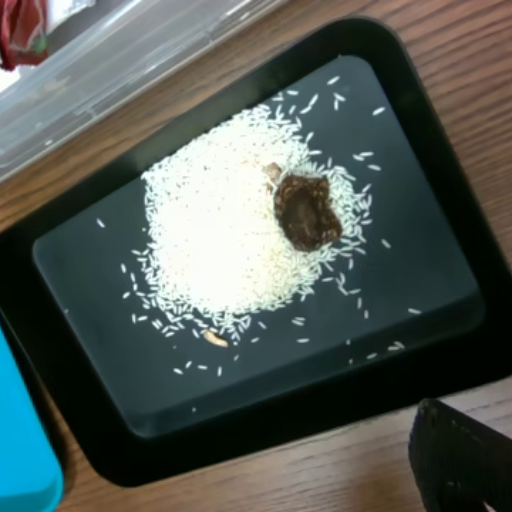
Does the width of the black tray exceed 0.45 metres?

No.

